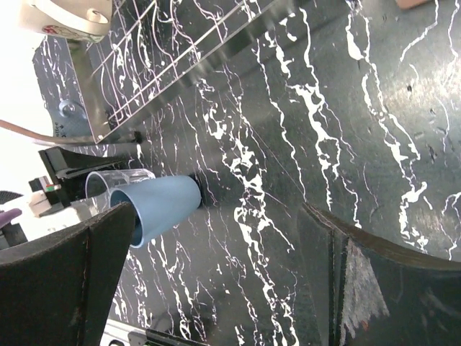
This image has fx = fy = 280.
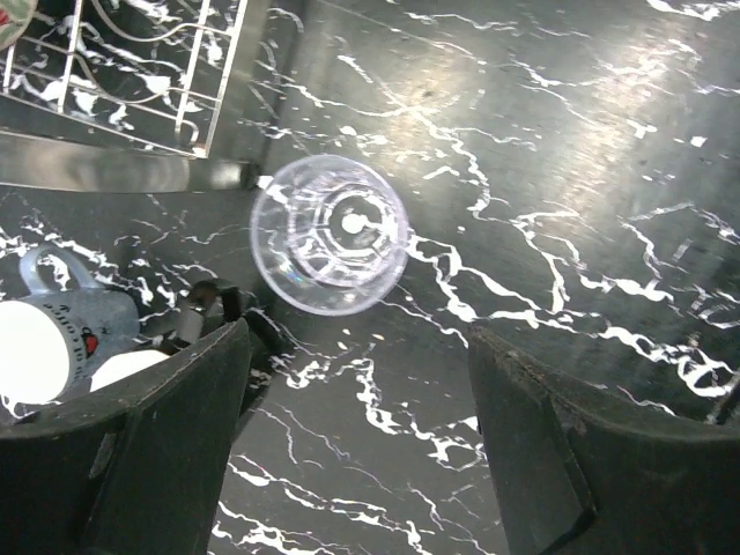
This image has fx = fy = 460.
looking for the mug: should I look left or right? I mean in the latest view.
left
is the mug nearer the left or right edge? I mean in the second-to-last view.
left
